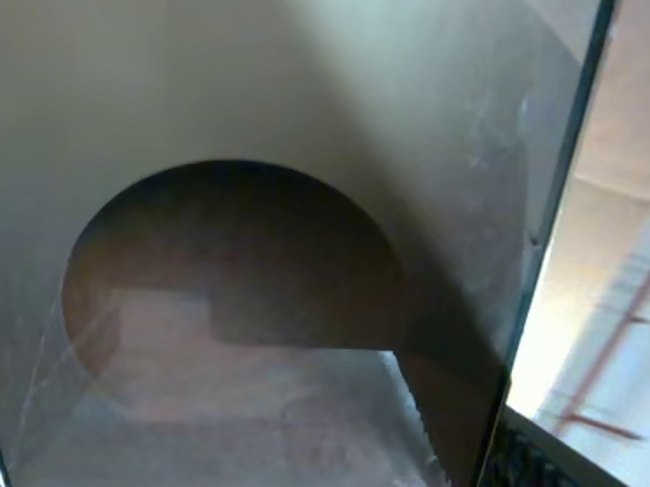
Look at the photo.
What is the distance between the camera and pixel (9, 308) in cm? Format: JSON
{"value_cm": 8.0}
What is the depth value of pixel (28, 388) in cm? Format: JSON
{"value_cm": 8.6}
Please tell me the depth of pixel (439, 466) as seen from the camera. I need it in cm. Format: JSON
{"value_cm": 10.0}
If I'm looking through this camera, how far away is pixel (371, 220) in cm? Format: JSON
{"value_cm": 8.2}
